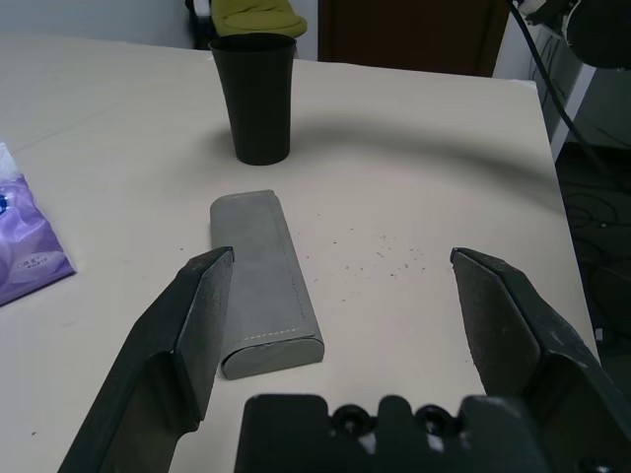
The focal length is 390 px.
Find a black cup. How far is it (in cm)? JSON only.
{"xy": [254, 61], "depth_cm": 33.6}
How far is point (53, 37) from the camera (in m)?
0.958
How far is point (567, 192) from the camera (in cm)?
170.6
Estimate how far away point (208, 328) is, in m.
0.097
